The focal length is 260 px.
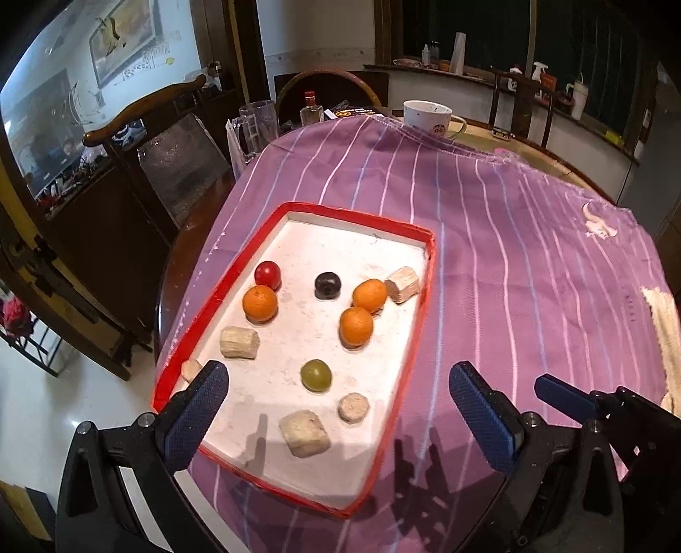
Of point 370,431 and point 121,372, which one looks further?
point 121,372

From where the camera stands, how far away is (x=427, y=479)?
16.1 cm

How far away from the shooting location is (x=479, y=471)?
0.515ft

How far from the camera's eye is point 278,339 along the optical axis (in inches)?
9.67

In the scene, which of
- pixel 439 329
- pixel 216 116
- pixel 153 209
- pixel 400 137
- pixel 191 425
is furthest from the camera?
pixel 216 116

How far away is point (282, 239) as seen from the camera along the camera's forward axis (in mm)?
329

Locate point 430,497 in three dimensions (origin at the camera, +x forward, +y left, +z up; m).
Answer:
(0.150, -0.074, -0.172)

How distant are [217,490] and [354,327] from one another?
19.7 cm

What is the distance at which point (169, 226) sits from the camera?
0.576 m

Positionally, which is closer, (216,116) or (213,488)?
(213,488)

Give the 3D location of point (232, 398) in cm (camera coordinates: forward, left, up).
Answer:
(21.0, 9.8, -10.3)

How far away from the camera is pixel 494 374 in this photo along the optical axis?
209 mm

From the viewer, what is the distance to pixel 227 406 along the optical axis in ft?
0.675

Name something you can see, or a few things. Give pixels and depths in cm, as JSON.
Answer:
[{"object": "dark plum", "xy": [327, 285], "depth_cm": 26.0}, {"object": "bottle", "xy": [310, 111], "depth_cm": 56.2}, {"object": "red fruit", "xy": [267, 275], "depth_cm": 26.5}, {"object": "white mug", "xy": [427, 117], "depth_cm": 40.1}, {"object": "red-rimmed white tray", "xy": [345, 215], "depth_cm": 31.8}, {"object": "green fruit", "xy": [316, 374], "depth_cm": 20.2}]

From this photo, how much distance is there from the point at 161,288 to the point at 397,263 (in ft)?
1.129

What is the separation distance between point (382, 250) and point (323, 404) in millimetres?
188

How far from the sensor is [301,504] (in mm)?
135
